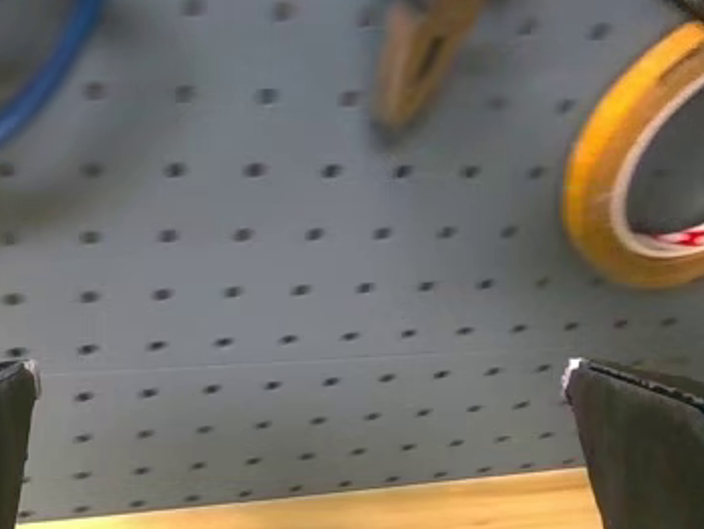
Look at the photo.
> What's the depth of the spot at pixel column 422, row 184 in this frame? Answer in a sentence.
The camera depth at the spot at pixel column 422, row 184 is 26.5 cm.
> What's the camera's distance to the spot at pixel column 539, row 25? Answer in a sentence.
From the lens, the spot at pixel column 539, row 25 is about 24.0 cm away.
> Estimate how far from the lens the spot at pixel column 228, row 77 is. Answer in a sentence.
Seen from the camera, the spot at pixel column 228, row 77 lies at a depth of 21.7 cm.
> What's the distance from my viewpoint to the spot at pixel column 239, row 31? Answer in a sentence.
The spot at pixel column 239, row 31 sits 21.0 cm from the camera.
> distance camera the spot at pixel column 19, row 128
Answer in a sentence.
Along the camera's viewing axis, the spot at pixel column 19, row 128 is 17.3 cm out.
